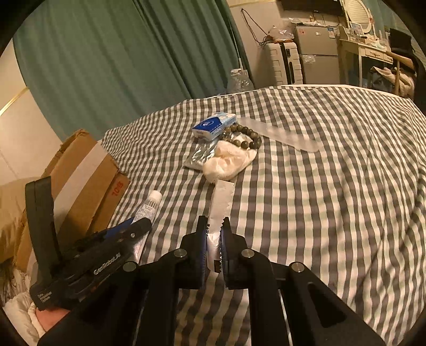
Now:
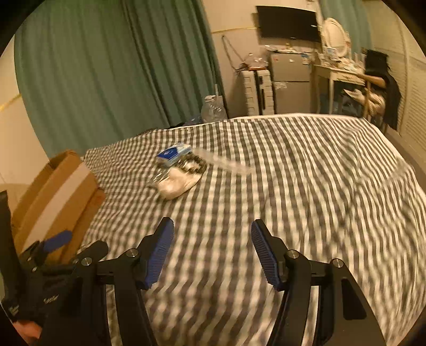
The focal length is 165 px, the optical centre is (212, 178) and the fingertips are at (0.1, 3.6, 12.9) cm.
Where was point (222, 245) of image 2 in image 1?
[299, 247]
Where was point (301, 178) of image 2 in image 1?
[373, 159]
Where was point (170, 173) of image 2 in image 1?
[217, 148]
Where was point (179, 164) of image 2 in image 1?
[225, 137]
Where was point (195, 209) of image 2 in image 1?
[256, 198]
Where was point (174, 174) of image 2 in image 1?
[226, 150]
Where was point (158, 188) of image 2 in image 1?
[202, 169]
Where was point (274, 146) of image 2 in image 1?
[337, 118]
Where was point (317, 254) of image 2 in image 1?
[395, 253]
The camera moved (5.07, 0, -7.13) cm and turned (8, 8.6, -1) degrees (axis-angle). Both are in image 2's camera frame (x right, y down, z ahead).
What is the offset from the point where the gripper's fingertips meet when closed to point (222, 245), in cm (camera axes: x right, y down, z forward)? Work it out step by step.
Match in image 1: (299, 247)
Lens distortion: too large to triangulate
Depth by eye ≈ 20.8 cm
Right of the camera ≈ 1.4 cm
Down from the camera ≈ 9.0 cm
Offset = (right, down, depth) - fingertips = (1.4, 9.0, 20.8) - (0.1, 3.6, 12.9) = (1.3, 5.4, 7.9) cm
Would the fingertips close on that exact spot? no
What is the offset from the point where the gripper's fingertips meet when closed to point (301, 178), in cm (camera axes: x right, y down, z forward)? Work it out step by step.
Match in image 1: (373, 159)
Lens distortion: too large to triangulate
Depth by eye ≈ 25.2 cm
Right of the camera ≈ 15.3 cm
Down from the camera ≈ 0.0 cm
Offset = (right, down, depth) - fingertips = (15.3, 0.0, 25.2) - (0.1, 3.6, 12.9) = (15.2, -3.6, 12.3) cm
Would the fingertips close on that exact spot? no
